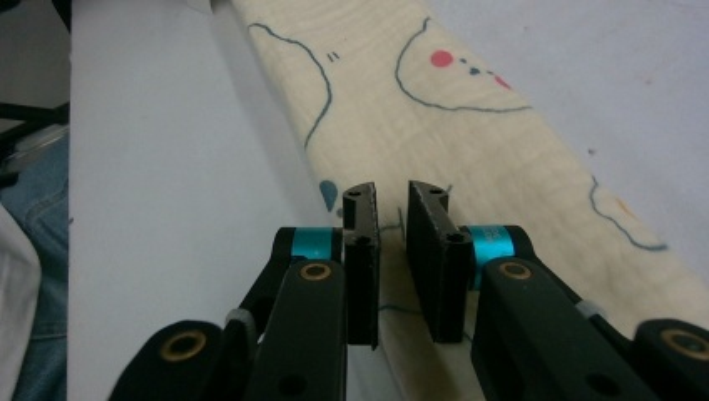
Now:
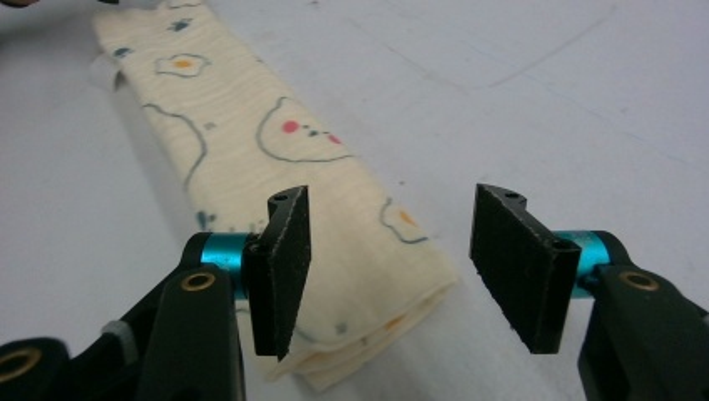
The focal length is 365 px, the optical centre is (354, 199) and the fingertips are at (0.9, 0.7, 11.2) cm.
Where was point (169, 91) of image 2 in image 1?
[281, 6]
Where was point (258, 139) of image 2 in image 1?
[398, 76]
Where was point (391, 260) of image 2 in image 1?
[614, 268]
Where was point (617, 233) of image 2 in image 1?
out of view
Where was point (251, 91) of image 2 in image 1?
[386, 6]
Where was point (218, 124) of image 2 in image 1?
[344, 54]
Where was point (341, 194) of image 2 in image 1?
[522, 163]
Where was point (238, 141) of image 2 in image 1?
[372, 78]
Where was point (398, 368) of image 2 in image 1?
out of view
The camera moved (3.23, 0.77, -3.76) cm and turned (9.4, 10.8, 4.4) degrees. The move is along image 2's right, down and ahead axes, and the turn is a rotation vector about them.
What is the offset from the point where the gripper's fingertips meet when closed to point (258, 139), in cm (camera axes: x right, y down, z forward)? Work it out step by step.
Same point in image 1: (398, 76)
Lens distortion: small
Without the rotation = (398, 76) rotated by (-9.4, -10.8, -4.4) degrees = (322, 140)
Shift in x = 322 - 258 = 64 px
Pixels from centre = 322 - 354 = -32 px
Depth = (focal length · move right - pixels from centre · move ahead) / shift = (365 · 3.23 - (-32) · (-3.76)) / 64 = (1178.95 - 120.32) / 64 = 1058.63 / 64 = 16.5 cm
Right of the camera = (x - centre x) · depth / focal length = (258 - 354) · 16.5 / 365 = -4.3 cm
Down from the camera = (y - centre y) · depth / focal length = (139 - 199) · 16.5 / 365 = -2.7 cm
Offset = (right, down, depth) - fingertips = (-4.3, -2.7, 16.5) - (0.9, 0.7, 11.2) = (-5.2, -3.4, 5.3) cm
Between the fingers? no
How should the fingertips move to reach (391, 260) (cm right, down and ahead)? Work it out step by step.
Same point in image 1: (614, 268)
Lens distortion: small
Without the rotation = (614, 268) rotated by (-9.4, -10.8, -4.4) degrees = (535, 305)
Shift in x = 535 - 391 = 144 px
Pixels from centre = 535 - 354 = 181 px
Depth = (focal length · move right - pixels from centre · move ahead) / shift = (365 · 3.23 - 181 · (-3.76)) / 144 = (1178.95 - (-680.56)) / 144 = 1859.51 / 144 = 12.9 cm
Right of the camera = (x - centre x) · depth / focal length = (391 - 354) · 12.9 / 365 = 1.3 cm
Down from the camera = (y - centre y) · depth / focal length = (260 - 199) · 12.9 / 365 = 2.2 cm
Offset = (right, down, depth) - fingertips = (1.3, 2.2, 12.9) - (0.9, 0.7, 11.2) = (0.4, 1.5, 1.7) cm
Between the fingers? no
